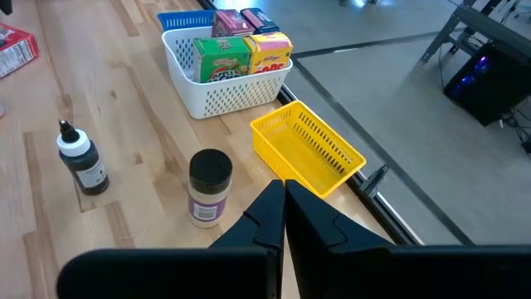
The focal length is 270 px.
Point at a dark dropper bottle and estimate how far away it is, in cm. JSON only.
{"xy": [78, 152], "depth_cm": 28.1}
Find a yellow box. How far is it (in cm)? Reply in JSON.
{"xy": [270, 46], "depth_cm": 41.0}
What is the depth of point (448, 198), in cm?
156.3
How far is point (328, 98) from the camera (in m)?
1.91
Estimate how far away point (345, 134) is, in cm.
172.1
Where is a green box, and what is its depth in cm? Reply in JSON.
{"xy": [221, 53], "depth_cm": 37.6}
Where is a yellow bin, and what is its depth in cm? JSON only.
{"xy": [310, 157], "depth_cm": 45.4}
